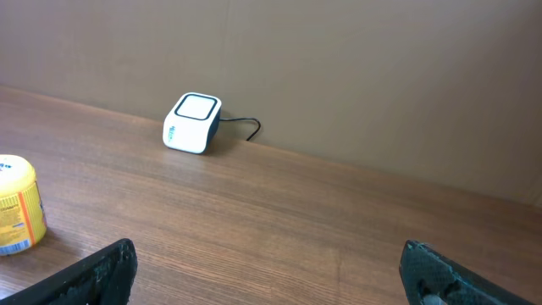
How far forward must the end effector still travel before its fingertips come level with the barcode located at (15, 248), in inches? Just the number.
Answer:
5.4
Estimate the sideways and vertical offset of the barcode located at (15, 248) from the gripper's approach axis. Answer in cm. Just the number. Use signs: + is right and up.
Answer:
[-25.8, -13.4]
